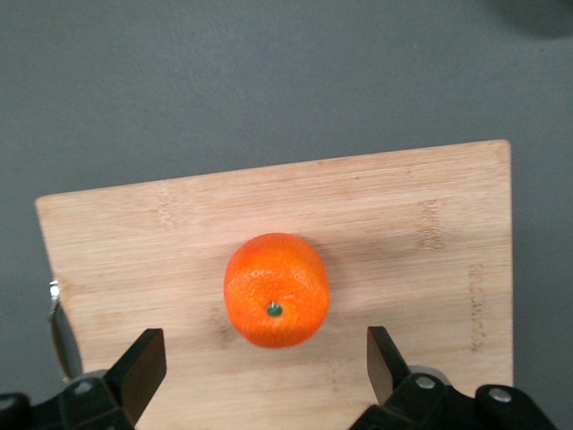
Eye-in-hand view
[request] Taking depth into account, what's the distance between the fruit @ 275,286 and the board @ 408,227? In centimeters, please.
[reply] 10.7 cm
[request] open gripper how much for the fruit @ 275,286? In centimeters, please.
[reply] 6.0 cm
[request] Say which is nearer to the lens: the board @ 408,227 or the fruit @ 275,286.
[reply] The fruit
